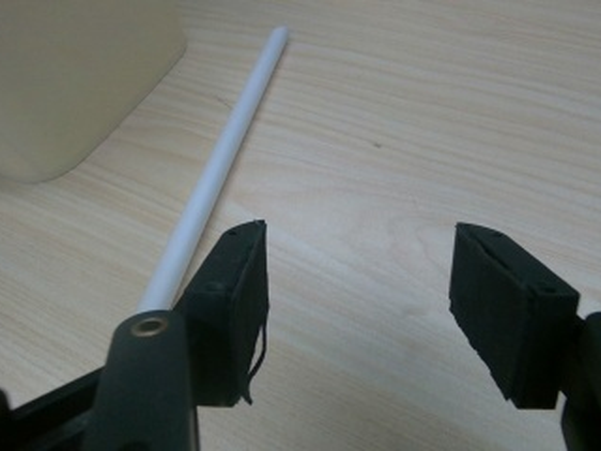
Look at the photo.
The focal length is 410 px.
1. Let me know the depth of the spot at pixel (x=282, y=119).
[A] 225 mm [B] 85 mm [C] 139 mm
[A] 225 mm
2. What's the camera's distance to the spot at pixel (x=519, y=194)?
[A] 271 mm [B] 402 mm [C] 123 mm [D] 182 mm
[D] 182 mm
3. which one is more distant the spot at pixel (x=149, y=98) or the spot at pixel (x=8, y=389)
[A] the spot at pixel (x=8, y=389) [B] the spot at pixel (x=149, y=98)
[B] the spot at pixel (x=149, y=98)
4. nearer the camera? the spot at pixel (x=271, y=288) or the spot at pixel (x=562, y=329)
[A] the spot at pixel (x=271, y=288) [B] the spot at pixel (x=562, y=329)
[B] the spot at pixel (x=562, y=329)
